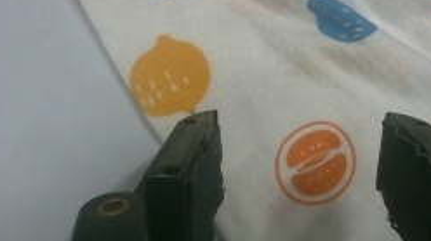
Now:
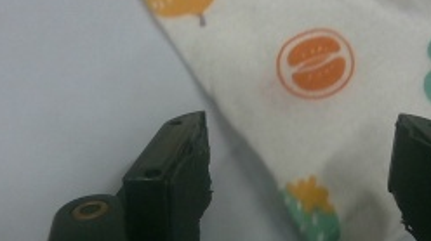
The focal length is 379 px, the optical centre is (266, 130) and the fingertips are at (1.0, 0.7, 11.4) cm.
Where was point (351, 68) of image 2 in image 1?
[353, 165]
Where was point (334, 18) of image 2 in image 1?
[333, 108]
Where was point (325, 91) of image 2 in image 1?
[327, 194]
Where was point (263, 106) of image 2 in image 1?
[261, 218]
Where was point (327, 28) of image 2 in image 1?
[326, 120]
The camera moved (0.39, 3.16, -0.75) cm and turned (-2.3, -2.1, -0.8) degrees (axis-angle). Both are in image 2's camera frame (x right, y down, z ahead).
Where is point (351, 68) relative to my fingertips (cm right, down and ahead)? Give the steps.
Match in image 1: (353, 165)
Lens distortion: small
With the camera's turn undone = (353, 165) rotated by (2.3, 2.1, 0.8) degrees = (367, 151)
Parallax in y = 151 − 68 = 83 px
Pixels from centre = 151 − 130 = 21 px
Depth = (focal length × move down − pixels from centre × move ahead) / parallax = (379 × 3.16 − 21 × (-0.75)) / 83 = (1197.64 − (-15.75)) / 83 = 1213.39 / 83 = 14.6 cm
Right of the camera = (x − centre x) × depth / focal length = (351 − 266) × 14.6 / 379 = 3.3 cm
Down from the camera = (y − centre y) × depth / focal length = (68 − 130) × 14.6 / 379 = -2.4 cm
From the fingertips = (right, down, depth) − fingertips = (3.3, -2.4, 14.6) − (1.0, 0.7, 11.4) = (2.3, -3.1, 3.2) cm
Between the fingers? no
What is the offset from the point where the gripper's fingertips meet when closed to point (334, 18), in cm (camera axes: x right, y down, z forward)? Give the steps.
Match in image 1: (333, 108)
Lens distortion: small
With the camera's turn undone = (333, 108) rotated by (2.3, 2.1, 0.8) degrees = (348, 94)
Parallax in y = 94 − 18 = 76 px
Pixels from centre = 94 − 130 = -36 px
Depth = (focal length × move down − pixels from centre × move ahead) / parallax = (379 × 3.16 − (-36) × (-0.75)) / 76 = (1197.64 − 27) / 76 = 1170.64 / 76 = 15.4 cm
Right of the camera = (x − centre x) × depth / focal length = (334 − 266) × 15.4 / 379 = 2.8 cm
Down from the camera = (y − centre y) × depth / focal length = (18 − 130) × 15.4 / 379 = -4.6 cm
From the fingertips = (right, down, depth) − fingertips = (2.8, -4.6, 15.4) − (1.0, 0.7, 11.4) = (1.8, -5.3, 4.0) cm
Between the fingers? no
